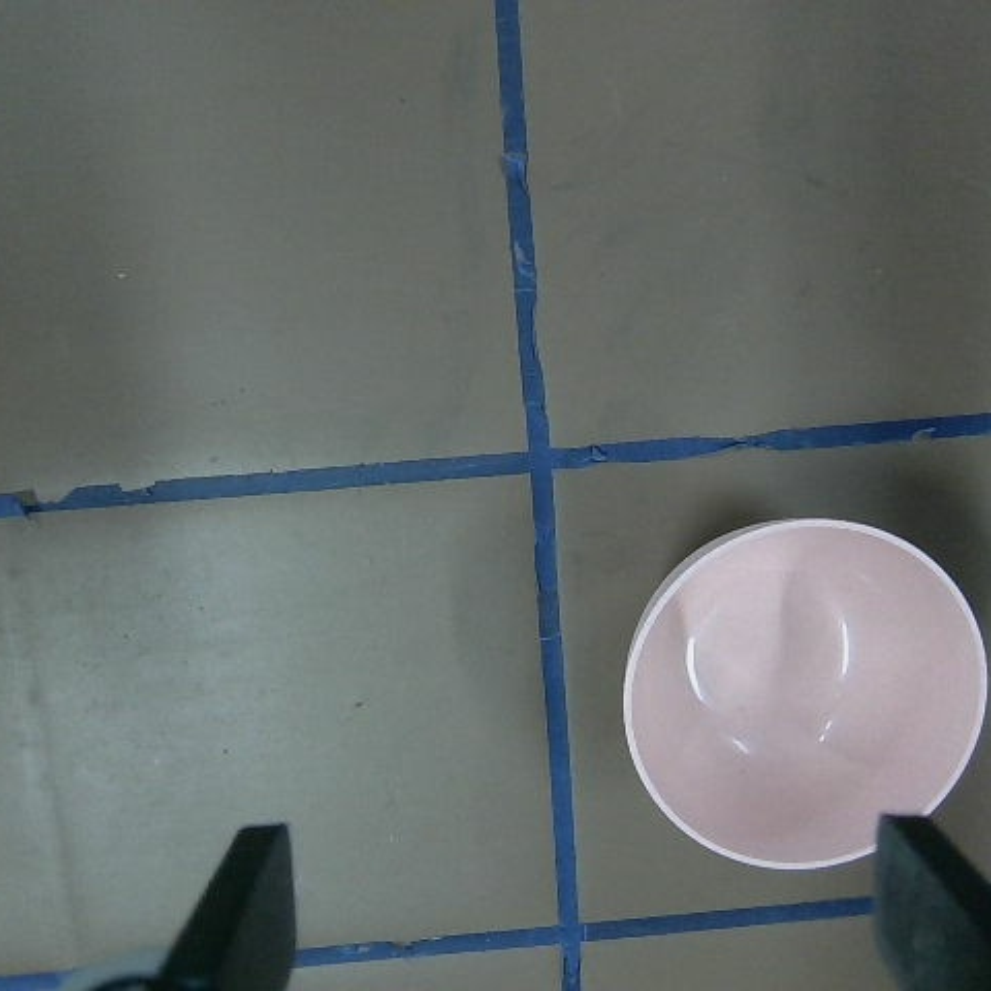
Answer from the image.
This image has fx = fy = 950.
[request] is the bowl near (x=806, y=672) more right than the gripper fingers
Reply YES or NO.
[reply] YES
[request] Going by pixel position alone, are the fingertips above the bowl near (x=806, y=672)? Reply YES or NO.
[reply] NO
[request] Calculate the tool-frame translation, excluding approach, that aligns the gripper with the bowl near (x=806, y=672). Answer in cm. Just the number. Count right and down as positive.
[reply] (12.9, 5.3)
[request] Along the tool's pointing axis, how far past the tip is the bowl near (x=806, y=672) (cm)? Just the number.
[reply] 28.9
